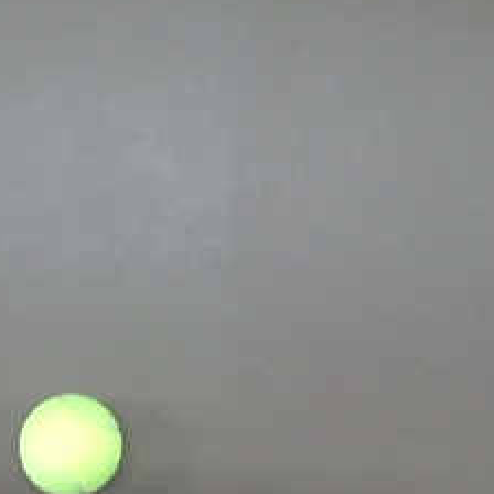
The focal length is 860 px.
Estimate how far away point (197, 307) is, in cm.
57.5
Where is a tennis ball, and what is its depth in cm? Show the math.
Position in the image: (71, 446)
Edges: (18, 446), (124, 446)
Size in the image = 124 - 18 = 106 px
Physical size ≈ 6.8 cm
Distance = focal length · physical size / size in the image = 860 · 6.8 / 106 = 55.2 cm
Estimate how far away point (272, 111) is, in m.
0.565
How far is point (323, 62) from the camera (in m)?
0.562
